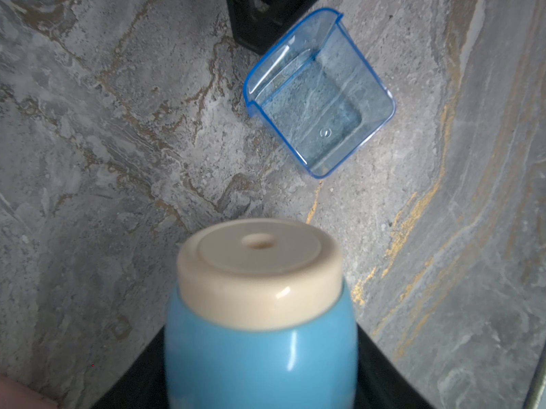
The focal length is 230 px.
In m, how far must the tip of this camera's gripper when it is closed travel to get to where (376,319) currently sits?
0.083

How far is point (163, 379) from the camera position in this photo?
0.076m

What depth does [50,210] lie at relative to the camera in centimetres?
13.2

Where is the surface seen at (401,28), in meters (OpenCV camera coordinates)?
(0.071, -0.091, 0.125)

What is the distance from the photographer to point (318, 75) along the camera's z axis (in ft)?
0.416

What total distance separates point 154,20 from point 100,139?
0.231 ft

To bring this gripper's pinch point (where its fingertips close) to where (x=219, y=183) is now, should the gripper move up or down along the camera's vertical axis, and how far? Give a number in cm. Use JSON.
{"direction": "up", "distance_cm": 5.8}

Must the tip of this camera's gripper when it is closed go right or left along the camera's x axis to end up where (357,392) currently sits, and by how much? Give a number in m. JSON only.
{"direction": "right", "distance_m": 0.029}

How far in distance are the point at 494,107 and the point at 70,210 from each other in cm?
25.2

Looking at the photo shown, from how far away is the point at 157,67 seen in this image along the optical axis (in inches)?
4.90

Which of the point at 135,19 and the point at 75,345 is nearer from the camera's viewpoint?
the point at 135,19

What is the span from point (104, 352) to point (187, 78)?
164 millimetres

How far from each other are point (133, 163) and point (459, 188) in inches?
7.47

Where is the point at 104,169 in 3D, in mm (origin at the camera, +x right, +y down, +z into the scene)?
(-99, -19, 130)

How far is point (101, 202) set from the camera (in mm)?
133

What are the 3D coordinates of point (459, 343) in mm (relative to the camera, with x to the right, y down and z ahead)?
(111, 78, 146)

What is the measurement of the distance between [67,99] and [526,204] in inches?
10.67

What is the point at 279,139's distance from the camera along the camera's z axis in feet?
0.428

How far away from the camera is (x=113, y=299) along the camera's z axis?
0.139 meters

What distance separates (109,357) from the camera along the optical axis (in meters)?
0.143

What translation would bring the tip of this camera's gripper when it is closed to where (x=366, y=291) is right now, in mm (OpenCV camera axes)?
(59, 3, 44)

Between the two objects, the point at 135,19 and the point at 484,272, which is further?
the point at 484,272

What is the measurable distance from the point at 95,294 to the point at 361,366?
0.494ft

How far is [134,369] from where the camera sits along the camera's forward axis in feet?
0.232
